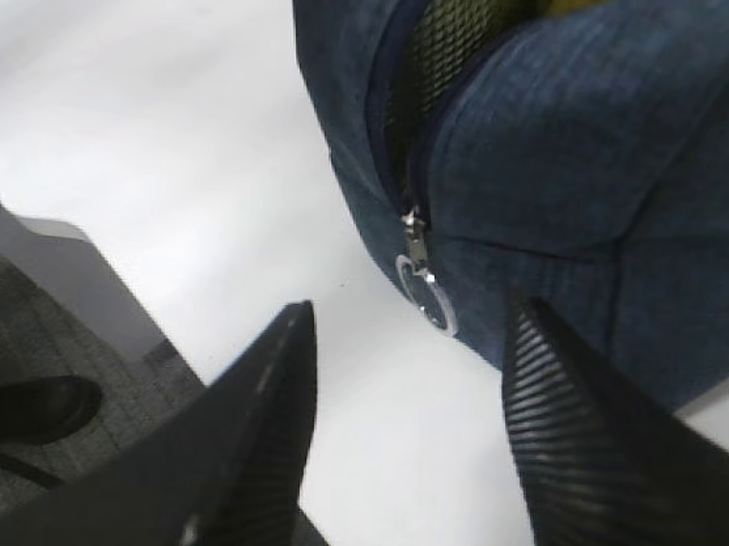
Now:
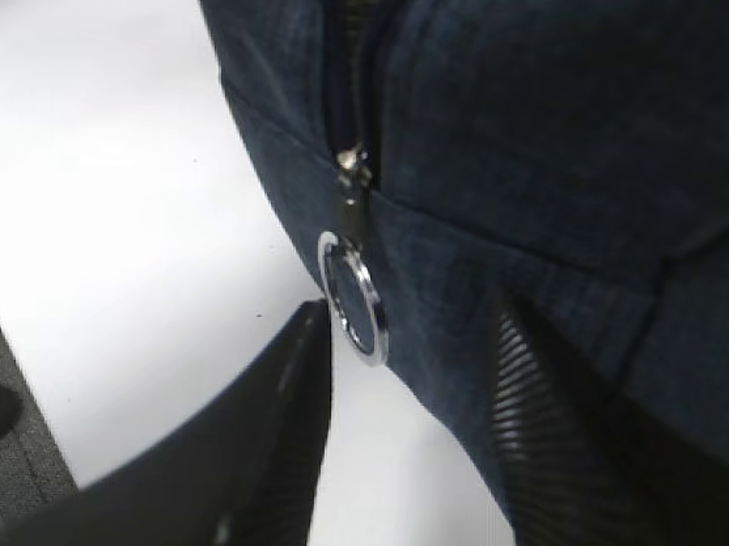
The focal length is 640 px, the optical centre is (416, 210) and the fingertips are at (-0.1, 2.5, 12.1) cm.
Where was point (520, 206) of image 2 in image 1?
[518, 227]
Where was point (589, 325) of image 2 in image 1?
[582, 292]
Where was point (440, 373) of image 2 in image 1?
[498, 334]
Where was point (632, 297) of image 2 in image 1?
[603, 267]
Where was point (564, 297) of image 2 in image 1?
[562, 279]
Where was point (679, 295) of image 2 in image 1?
[630, 259]
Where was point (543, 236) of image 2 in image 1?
[535, 242]
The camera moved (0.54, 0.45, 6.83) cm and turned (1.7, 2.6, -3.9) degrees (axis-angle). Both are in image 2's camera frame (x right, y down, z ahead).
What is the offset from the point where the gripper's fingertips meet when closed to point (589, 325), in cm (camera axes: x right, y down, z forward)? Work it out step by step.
In image 1: (582, 292)
Lens distortion: small
Corrected for the turn = (582, 292) rotated by (-1.7, -2.6, 3.9) degrees = (545, 320)
Parallax in x = 545 − 589 = -44 px
Pixels from centre = 545 − 416 = 129 px
Depth = (focal length × move right − pixels from centre × move ahead) ÷ parallax = (640 × 0.54 − 129 × 6.83) ÷ (-44) = (345.6 − 881.07) ÷ (-44) = -535.47 ÷ (-44) = 12.2 cm
Right of the camera = (x − centre x) × depth ÷ focal length = (589 − 416) × 12.2 ÷ 640 = 3.3 cm
Down from the camera = (y − centre y) × depth ÷ focal length = (325 − 210) × 12.2 ÷ 640 = 2.2 cm
Offset = (right, down, depth) − fingertips = (3.3, 2.2, 12.2) − (-0.1, 2.5, 12.1) = (3.4, -0.3, 0.1) cm
Is that point where the fingertips would close? maybe
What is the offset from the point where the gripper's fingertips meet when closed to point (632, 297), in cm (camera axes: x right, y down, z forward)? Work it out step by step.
In image 1: (603, 267)
Lens distortion: small
Corrected for the turn = (603, 267) rotated by (-1.7, -2.6, 3.9) degrees = (568, 297)
Parallax in x = 568 − 632 = -64 px
Pixels from centre = 568 − 416 = 152 px
Depth = (focal length × move right − pixels from centre × move ahead) ÷ parallax = (640 × 0.54 − 152 × 6.83) ÷ (-64) = (345.6 − 1038.16) ÷ (-64) = -692.56 ÷ (-64) = 10.8 cm
Right of the camera = (x − centre x) × depth ÷ focal length = (632 − 416) × 10.8 ÷ 640 = 3.6 cm
Down from the camera = (y − centre y) × depth ÷ focal length = (297 − 210) × 10.8 ÷ 640 = 1.5 cm
Offset = (right, down, depth) − fingertips = (3.6, 1.5, 10.8) − (-0.1, 2.5, 12.1) = (3.7, -1.0, -1.3) cm
Is that point where the fingertips would close? maybe
